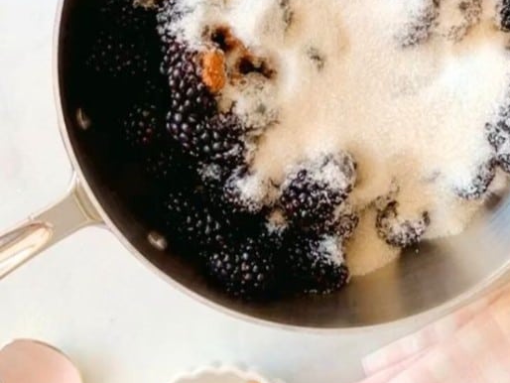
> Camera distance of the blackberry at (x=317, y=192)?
0.562 meters
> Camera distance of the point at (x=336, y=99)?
0.571 meters
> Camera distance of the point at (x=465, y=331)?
0.599 meters
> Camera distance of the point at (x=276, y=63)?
0.571 meters
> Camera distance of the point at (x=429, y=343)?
0.603 meters
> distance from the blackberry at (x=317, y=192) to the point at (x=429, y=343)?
0.083 meters
